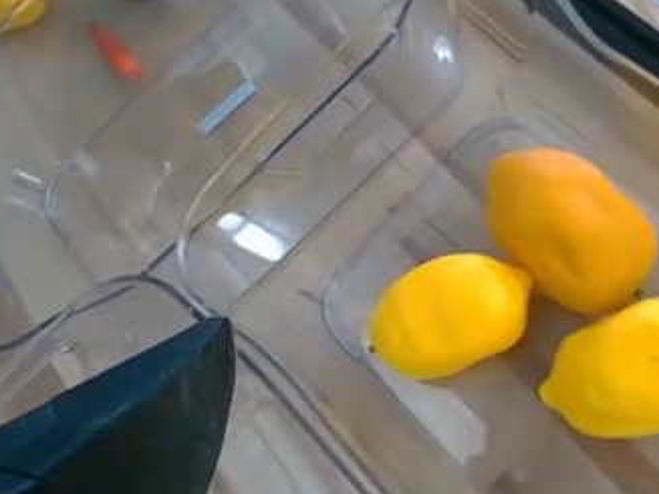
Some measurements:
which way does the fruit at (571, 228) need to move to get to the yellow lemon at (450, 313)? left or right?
left

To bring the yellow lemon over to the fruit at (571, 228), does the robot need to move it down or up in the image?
up

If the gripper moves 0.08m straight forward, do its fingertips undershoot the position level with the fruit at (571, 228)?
yes

